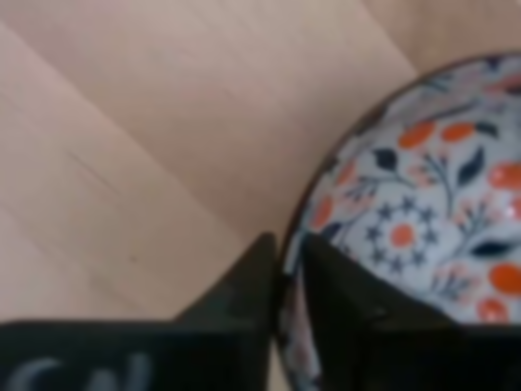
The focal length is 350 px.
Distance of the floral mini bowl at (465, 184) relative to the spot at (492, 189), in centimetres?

1.0 cm

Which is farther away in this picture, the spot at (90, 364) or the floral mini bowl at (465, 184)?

The floral mini bowl at (465, 184)

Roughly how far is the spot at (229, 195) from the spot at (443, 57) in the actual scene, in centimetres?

10.4 cm

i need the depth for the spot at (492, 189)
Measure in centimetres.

13.1 cm

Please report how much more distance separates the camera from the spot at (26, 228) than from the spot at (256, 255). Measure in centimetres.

4.8 cm

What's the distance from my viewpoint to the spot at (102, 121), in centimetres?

12.9 cm

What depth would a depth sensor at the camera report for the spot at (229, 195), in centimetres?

14.1 cm

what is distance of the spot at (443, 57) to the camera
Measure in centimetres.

14.3 cm

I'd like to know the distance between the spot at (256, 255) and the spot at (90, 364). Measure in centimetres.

5.3 cm

